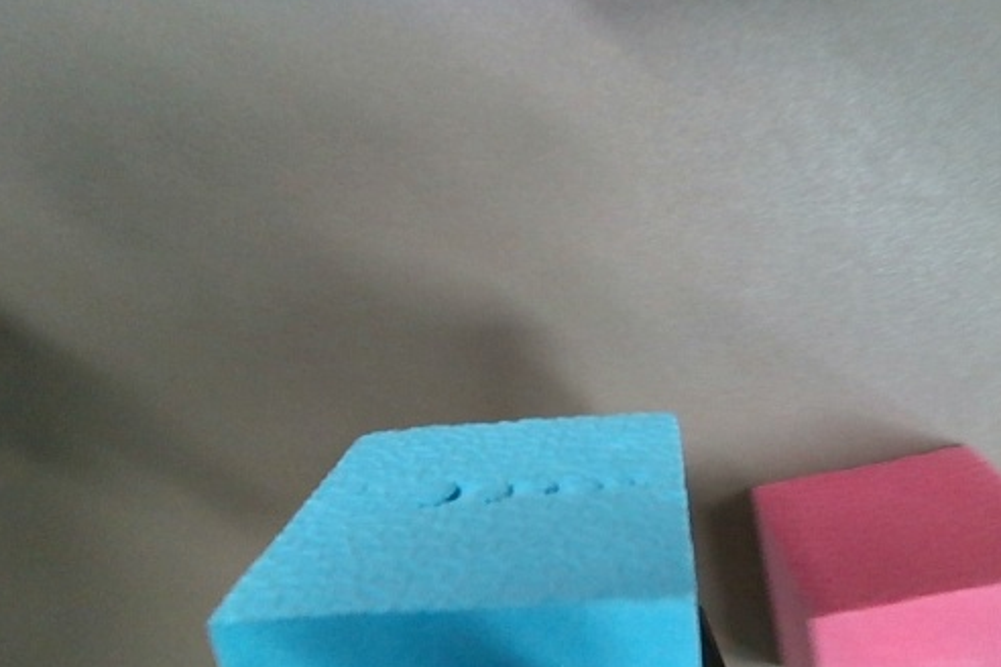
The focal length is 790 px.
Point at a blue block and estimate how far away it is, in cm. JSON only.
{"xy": [460, 643], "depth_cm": 9.2}
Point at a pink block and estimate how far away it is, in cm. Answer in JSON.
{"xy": [930, 596], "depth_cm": 15.4}
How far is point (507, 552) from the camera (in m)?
0.100
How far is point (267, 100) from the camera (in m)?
0.185
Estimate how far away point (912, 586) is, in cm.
15.8
